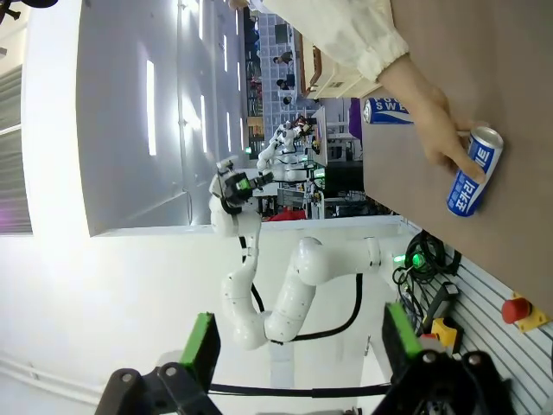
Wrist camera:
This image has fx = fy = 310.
- Report the depth difference of the surface at (321,319) with respect to the surface at (352,253). [metres] Round it. Digits only.
= 1.0
- How far from the camera would you say the surface at (116,98) is, in metres? Round it. Digits only.
= 2.2
- Depth difference? the surface at (346,207) vs. the surface at (150,160). [metres] Round it. Digits only.
= 1.0
- I'd like the distance from the camera to the surface at (271,279). [metres] Round it. Digits only.
= 1.8
